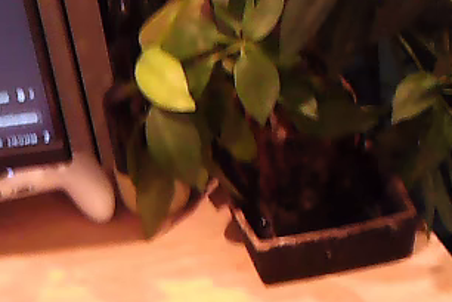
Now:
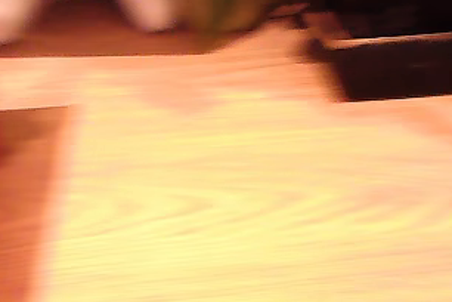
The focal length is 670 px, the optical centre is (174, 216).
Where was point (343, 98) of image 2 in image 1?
[270, 282]
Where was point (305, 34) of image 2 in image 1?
[232, 213]
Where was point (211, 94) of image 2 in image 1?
[159, 286]
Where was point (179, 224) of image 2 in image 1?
out of view
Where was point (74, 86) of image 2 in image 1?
[37, 289]
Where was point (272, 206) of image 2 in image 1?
out of view
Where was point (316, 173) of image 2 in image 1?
out of view
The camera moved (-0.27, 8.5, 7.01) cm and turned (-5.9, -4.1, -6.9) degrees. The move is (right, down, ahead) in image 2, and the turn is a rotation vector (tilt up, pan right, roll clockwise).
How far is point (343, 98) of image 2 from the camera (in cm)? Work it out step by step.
In image 1: (270, 282)
Lens distortion: small
With the camera's turn undone = (270, 282) rotated by (5.9, 4.1, 6.9) degrees = (314, 227)
Shift in y = 227 - 98 = 129 px
Pixels from centre = 227 - 216 = 11 px
Depth = (focal length * move down - pixels from centre * move ahead) / shift = (670 * 8.5 - 11 * 7.01) / 129 = (5695 - 77.11) / 129 = 5617.89 / 129 = 43.5 cm
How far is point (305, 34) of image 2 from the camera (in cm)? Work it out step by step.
In image 1: (232, 213)
Lens distortion: small
With the camera's turn undone = (232, 213) rotated by (5.9, 4.1, 6.9) degrees = (285, 154)
Shift in y = 154 - 34 = 120 px
Pixels from centre = 154 - 216 = -62 px
Depth = (focal length * move down - pixels from centre * move ahead) / shift = (670 * 8.5 - (-62) * 7.01) / 120 = (5695 - (-434.62)) / 120 = 6129.62 / 120 = 51.1 cm
